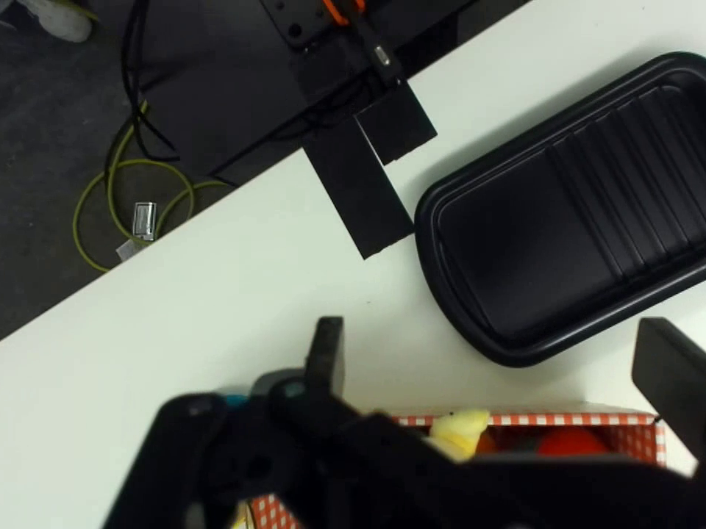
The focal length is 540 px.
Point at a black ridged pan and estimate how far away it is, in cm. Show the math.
Position in the image: (630, 197)
Endpoints: (554, 116), (649, 305)
Size in the image = sqrt((649 - 554)^2 + (305 - 116)^2) = 212 px
True size: about 15.2 cm
Distance from the camera = focal length * true size / size in the image = 540 * 15.2 / 212 = 38.7 cm
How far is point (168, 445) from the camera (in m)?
0.097
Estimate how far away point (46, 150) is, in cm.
143.8
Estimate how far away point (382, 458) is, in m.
0.088
